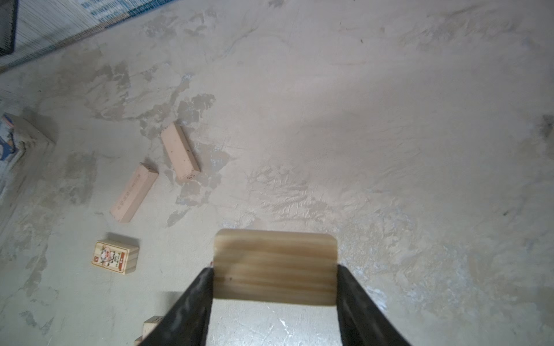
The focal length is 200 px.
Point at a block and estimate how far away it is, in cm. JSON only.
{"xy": [139, 184], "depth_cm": 25.8}
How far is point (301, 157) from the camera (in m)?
0.22
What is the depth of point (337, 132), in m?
0.22
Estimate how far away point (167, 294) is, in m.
0.23
